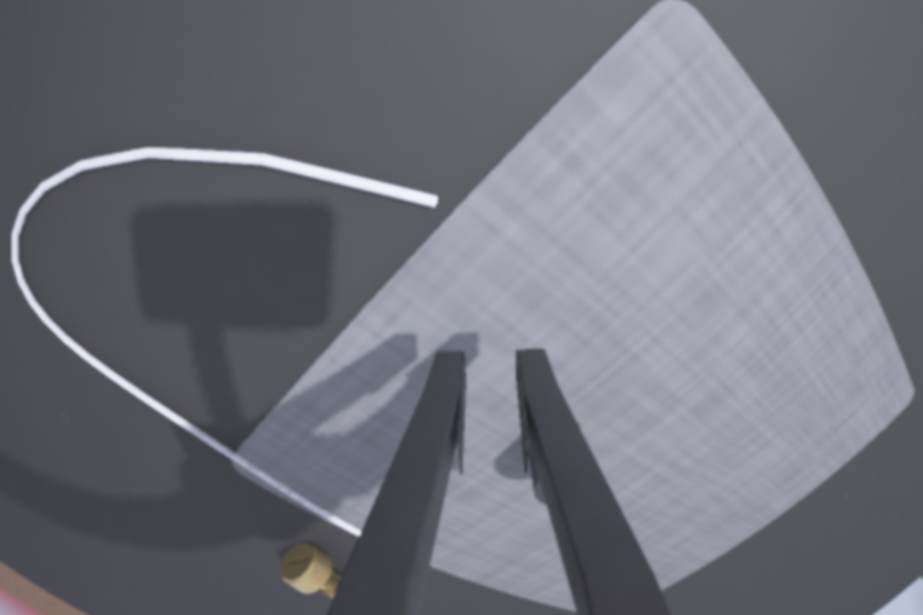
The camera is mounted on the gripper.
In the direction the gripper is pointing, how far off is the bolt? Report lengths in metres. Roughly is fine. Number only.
0.02
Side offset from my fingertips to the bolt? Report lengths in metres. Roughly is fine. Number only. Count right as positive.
-0.10
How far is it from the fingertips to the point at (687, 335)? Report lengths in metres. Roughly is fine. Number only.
0.10
